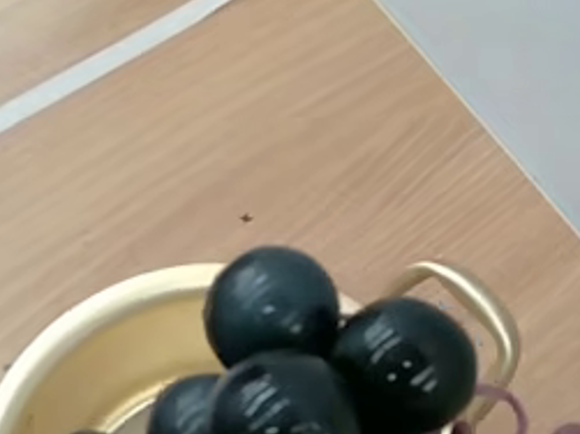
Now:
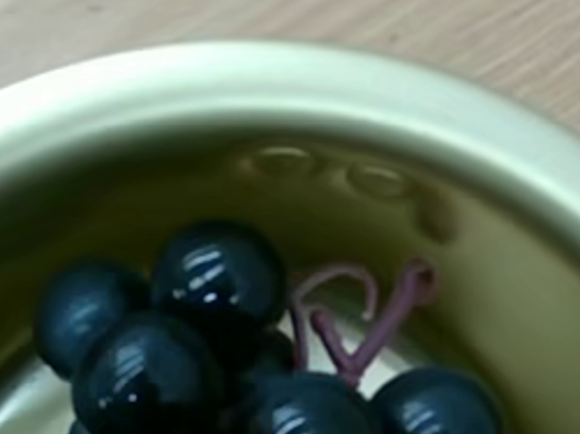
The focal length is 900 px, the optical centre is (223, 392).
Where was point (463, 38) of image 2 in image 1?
[319, 260]
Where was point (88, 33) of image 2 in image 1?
[137, 277]
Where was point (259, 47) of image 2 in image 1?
[201, 265]
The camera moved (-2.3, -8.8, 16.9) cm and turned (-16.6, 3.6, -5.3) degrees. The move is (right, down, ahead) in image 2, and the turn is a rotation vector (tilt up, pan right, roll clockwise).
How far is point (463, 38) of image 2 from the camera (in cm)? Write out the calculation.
Match in image 1: (319, 260)
Lens distortion: small
Corrected for the turn = (319, 260) rotated by (16.6, -3.6, 5.3) degrees = (293, -17)
Disparity in x = 293 − 463 = -170 px
Pixels from centre = 293 − 223 = 70 px
Depth = (focal length × move right − pixels from centre × move ahead) / disparity = (900 × (-2.3) − 70 × 16.9) / (-170) = (-2070 − 1183) / (-170) = -3253 / (-170) = 19.1 cm
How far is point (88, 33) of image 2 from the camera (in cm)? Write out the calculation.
Match in image 1: (137, 277)
Lens distortion: small
Corrected for the turn = (137, 277) rotated by (16.6, -3.6, 5.3) degrees = (94, -20)
Disparity in y = -20 − 33 = -53 px
Pixels from centre = -20 − 392 = -412 px
Depth = (focal length × move down − pixels from centre × move ahead) / disparity = (900 × (-8.8) − (-412) × 16.9) / (-53) = (-7920 − (-6962.8)) / (-53) = -957.2 / (-53) = 18.1 cm
